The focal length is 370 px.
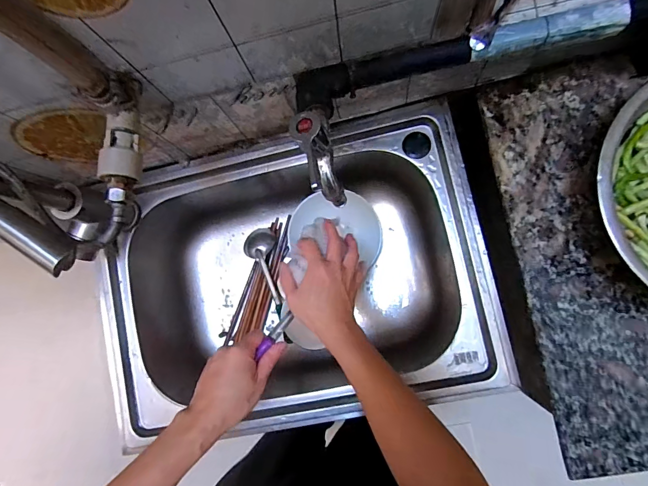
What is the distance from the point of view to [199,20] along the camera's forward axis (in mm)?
289

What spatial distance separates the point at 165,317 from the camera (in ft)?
2.089

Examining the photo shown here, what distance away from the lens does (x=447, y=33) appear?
0.366 metres

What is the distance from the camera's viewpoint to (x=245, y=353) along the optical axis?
395 mm

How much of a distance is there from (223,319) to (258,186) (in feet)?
0.840

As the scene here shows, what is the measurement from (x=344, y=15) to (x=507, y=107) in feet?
0.896

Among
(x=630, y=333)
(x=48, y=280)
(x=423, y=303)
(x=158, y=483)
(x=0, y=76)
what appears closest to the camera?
(x=158, y=483)

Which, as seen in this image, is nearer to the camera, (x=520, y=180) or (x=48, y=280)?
(x=520, y=180)

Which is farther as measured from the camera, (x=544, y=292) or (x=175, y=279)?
(x=175, y=279)

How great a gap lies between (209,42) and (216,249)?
0.436 metres

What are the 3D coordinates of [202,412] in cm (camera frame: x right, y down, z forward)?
(-11.9, 16.6, 36.4)

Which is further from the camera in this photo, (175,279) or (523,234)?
(175,279)

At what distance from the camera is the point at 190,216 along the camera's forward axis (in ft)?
2.201

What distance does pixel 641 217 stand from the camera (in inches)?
16.11

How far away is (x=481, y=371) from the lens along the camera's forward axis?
0.469 meters

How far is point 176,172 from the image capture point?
53.5 cm

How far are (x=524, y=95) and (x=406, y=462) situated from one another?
0.452 m

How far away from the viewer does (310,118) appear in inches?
12.48

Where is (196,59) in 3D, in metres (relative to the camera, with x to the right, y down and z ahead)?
(-0.114, -0.163, 0.332)

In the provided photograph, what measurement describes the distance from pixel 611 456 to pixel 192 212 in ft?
2.243

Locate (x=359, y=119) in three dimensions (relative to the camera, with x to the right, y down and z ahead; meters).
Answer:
(0.048, -0.170, 0.512)

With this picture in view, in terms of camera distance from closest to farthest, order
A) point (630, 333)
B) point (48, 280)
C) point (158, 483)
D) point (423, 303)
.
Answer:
point (158, 483) < point (630, 333) < point (423, 303) < point (48, 280)

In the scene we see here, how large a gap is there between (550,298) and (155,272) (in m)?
0.583
